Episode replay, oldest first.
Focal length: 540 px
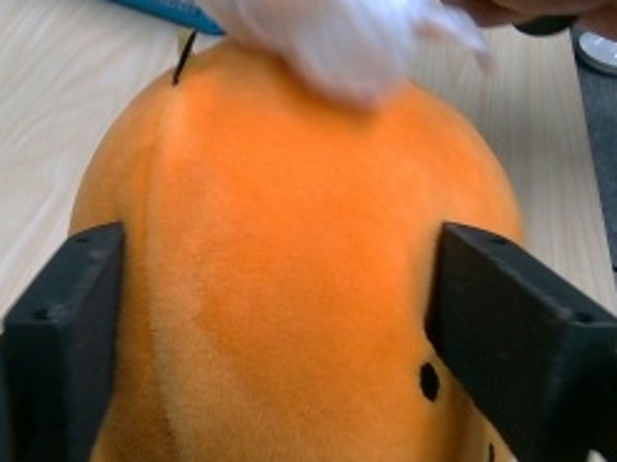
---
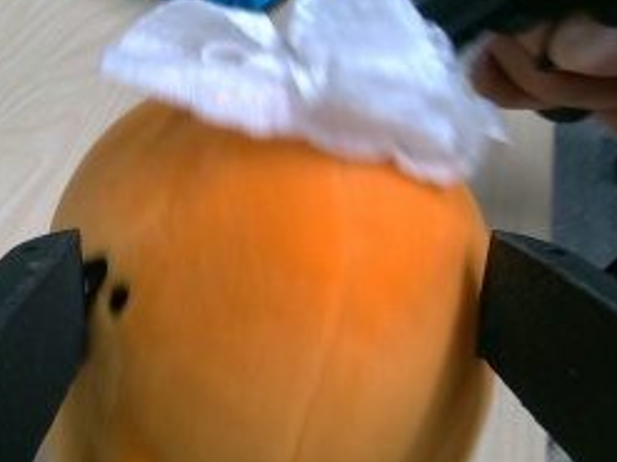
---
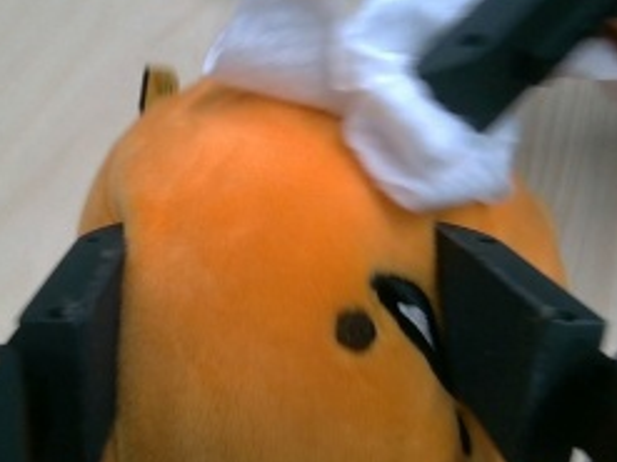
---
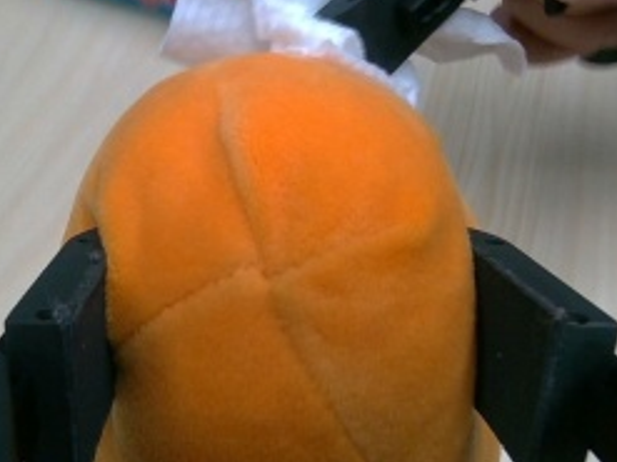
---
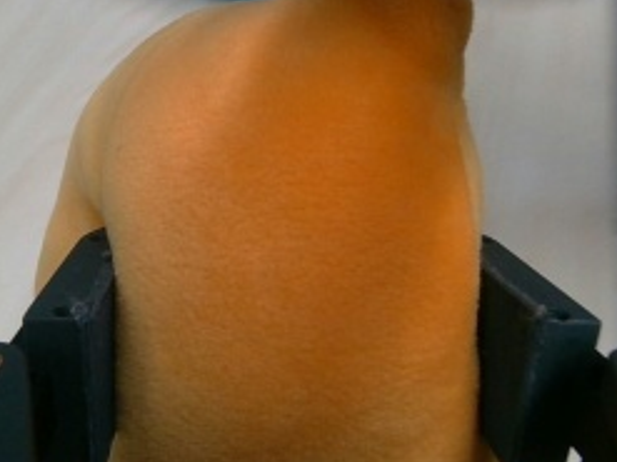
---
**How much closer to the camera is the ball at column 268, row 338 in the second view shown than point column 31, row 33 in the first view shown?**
18.6 cm

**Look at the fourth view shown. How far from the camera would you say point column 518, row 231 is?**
24.8 cm

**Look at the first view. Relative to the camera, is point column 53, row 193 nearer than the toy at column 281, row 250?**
no

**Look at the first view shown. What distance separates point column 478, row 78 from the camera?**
30.3 cm

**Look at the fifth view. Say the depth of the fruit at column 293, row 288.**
7.7 cm

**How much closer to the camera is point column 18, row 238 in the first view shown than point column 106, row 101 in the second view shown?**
5.2 cm

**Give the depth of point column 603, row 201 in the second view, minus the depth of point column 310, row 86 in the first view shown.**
120.0 cm

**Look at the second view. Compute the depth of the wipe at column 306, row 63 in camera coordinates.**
10.3 cm

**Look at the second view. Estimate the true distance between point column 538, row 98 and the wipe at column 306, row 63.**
13.0 cm

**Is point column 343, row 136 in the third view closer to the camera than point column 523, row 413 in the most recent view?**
no

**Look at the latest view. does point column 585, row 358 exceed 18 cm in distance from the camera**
no

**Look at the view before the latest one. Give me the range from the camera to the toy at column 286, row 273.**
7.6 cm

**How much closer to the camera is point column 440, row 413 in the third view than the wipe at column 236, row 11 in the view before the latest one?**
3.9 cm

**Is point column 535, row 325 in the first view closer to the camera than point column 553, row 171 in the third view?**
yes

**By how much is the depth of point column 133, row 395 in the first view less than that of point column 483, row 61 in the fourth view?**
23.6 cm

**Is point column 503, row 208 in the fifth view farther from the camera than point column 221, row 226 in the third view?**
yes

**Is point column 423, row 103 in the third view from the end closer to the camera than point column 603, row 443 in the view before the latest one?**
no

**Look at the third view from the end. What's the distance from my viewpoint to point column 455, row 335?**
8.8 cm

